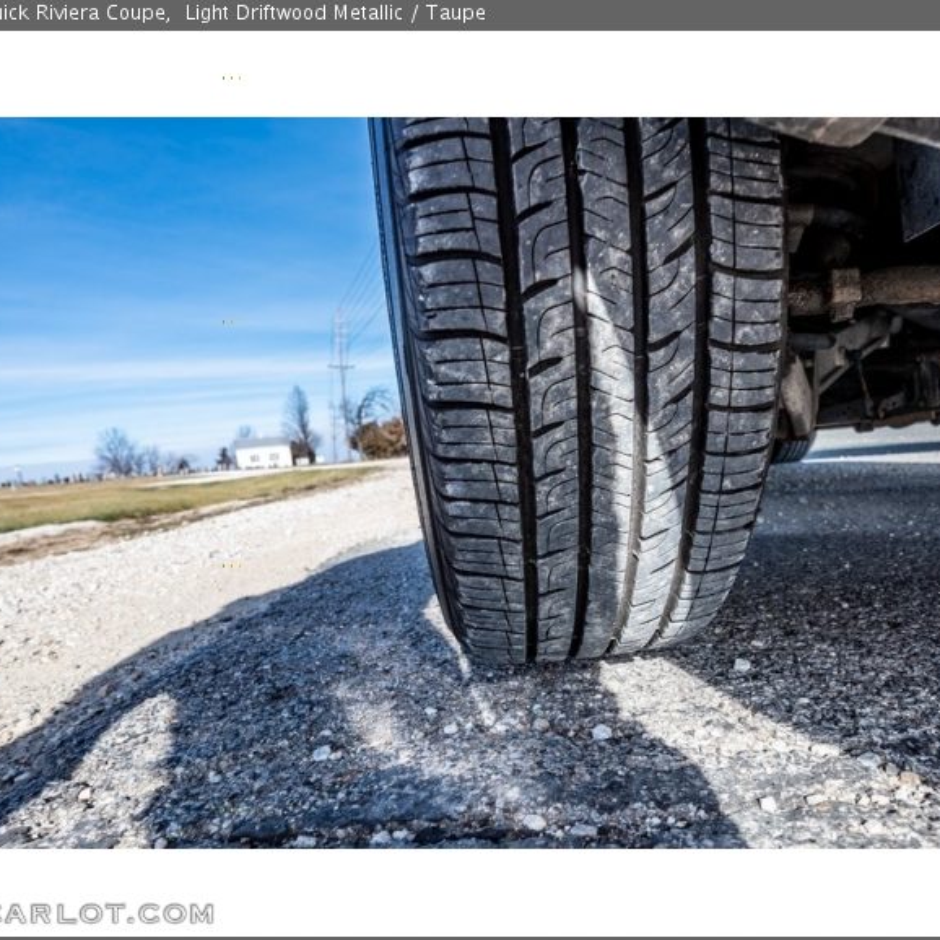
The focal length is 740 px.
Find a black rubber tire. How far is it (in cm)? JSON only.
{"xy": [583, 368], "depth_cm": 43.2}
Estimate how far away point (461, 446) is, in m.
0.440
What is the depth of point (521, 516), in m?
0.466
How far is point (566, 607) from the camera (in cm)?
51.4
